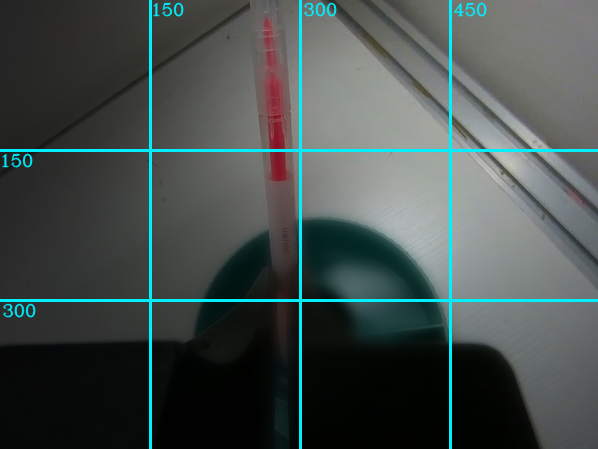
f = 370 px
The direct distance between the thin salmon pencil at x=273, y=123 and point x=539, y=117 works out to 324 millimetres.
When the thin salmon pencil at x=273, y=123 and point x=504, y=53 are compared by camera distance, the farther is point x=504, y=53.
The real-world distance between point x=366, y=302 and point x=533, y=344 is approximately 121 millimetres.
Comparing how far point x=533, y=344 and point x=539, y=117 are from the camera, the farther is point x=539, y=117.
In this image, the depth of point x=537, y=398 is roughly 248 millimetres.
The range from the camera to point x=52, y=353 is 34 millimetres.
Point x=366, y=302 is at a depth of 266 millimetres.
